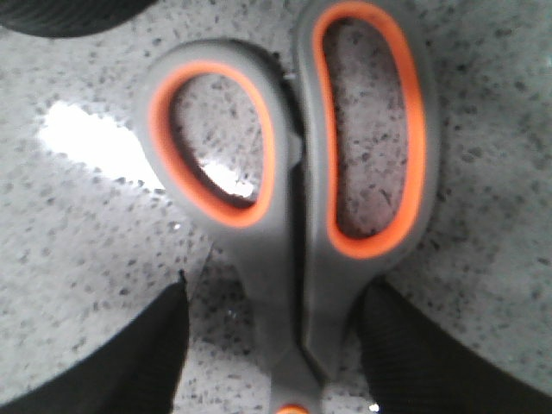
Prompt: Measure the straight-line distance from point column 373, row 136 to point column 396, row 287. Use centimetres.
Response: 4.2 cm

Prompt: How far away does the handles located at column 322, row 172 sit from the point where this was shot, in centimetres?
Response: 10.3 cm

